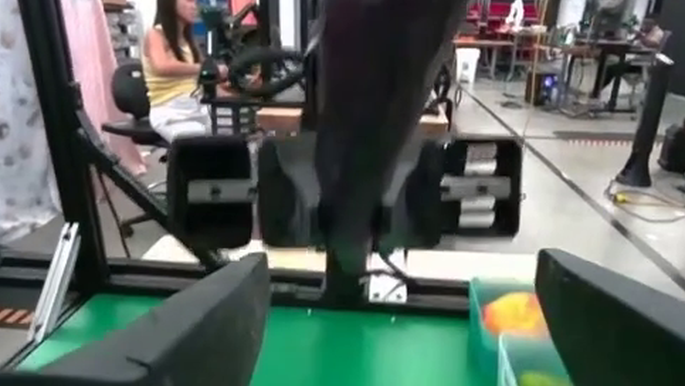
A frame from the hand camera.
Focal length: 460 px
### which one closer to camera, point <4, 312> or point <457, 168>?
point <457, 168>

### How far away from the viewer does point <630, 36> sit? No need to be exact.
4.4 m

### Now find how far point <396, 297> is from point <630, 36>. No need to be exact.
5.0 m

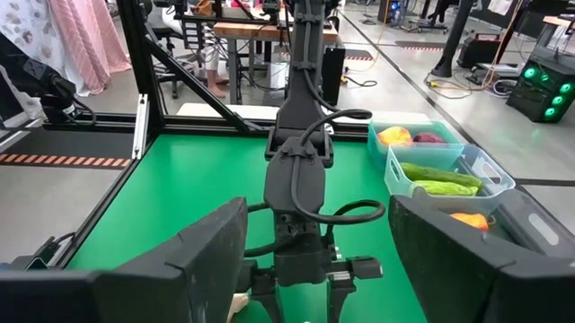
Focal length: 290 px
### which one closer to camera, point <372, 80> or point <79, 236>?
point <79, 236>

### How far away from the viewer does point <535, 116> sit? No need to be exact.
2.9 m

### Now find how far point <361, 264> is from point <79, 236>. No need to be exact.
0.5 m

